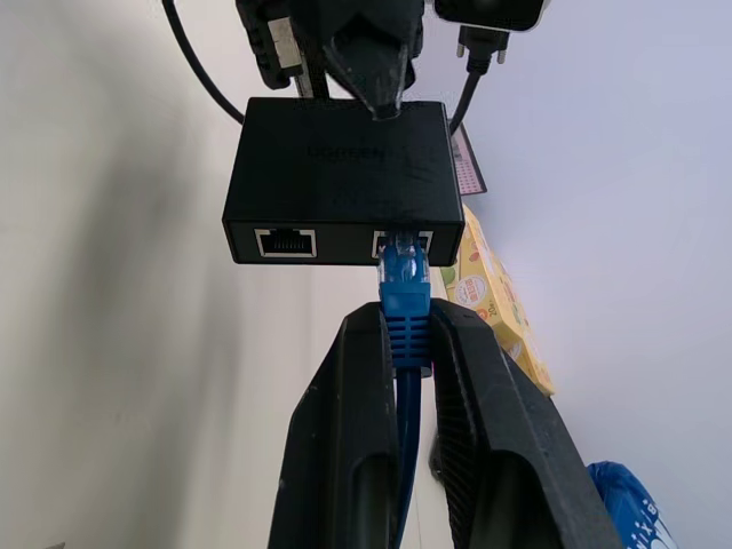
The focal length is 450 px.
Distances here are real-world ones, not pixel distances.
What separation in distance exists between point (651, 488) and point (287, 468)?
2.131 ft

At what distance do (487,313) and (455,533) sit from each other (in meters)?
0.446

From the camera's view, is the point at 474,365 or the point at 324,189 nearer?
the point at 474,365

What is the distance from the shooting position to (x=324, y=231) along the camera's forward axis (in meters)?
0.110

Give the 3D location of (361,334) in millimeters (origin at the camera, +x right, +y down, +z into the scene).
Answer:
(0, 11, 82)

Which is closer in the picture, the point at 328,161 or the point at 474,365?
the point at 474,365

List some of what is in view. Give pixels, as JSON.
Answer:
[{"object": "blue Ethernet cable", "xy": [404, 276]}]

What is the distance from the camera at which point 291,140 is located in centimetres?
12.3

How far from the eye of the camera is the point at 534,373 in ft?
1.568

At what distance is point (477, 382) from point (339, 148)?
0.253ft

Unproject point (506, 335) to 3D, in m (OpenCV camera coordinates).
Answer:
(0.160, 0.067, 0.493)

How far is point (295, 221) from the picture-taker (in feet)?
0.356

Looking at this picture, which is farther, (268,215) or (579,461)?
(268,215)

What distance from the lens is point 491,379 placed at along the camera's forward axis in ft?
0.223

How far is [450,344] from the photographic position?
79mm

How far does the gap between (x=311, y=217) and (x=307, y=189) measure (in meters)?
0.010

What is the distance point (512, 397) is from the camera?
6.5 cm

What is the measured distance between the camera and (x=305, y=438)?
2.53 inches
